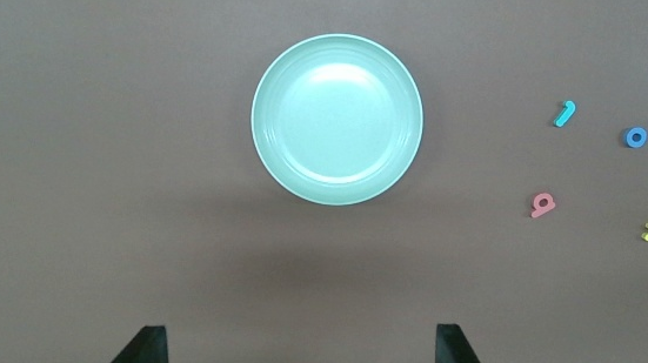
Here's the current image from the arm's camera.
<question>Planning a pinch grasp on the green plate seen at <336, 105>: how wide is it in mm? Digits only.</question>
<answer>197</answer>
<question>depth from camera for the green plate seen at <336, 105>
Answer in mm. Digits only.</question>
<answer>542</answer>
